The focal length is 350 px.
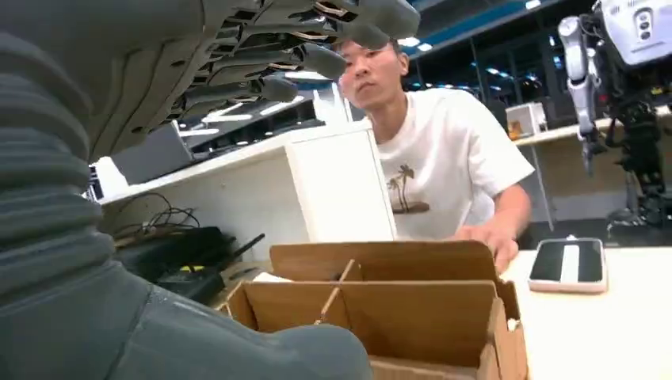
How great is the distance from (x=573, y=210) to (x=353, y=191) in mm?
2777

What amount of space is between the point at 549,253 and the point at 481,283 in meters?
0.35

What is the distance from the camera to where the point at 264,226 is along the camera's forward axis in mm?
813

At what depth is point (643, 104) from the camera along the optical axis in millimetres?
1530

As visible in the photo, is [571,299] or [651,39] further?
[651,39]

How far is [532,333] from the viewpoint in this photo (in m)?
0.33

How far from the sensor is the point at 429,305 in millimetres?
197

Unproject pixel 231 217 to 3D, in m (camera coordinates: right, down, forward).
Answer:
(-0.262, 0.063, 0.866)

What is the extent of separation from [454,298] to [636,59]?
1830mm

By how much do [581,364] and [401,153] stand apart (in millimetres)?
665

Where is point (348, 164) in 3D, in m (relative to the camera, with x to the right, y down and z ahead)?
(0.020, -0.043, 0.536)

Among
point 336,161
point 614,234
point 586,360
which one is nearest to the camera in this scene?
point 586,360

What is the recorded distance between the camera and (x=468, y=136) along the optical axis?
2.575 feet

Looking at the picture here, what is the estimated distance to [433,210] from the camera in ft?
2.92

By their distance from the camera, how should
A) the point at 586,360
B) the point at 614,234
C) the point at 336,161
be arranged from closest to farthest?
the point at 586,360, the point at 336,161, the point at 614,234

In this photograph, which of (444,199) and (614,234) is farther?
(614,234)

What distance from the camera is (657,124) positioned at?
1552mm

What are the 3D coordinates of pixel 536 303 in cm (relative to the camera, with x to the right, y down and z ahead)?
(21.9, 12.1, 37.2)

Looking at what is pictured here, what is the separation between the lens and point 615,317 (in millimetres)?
320

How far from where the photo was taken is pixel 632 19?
1398 millimetres

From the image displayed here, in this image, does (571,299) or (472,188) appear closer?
(571,299)

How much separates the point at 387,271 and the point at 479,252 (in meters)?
0.06

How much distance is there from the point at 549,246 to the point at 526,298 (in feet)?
0.42
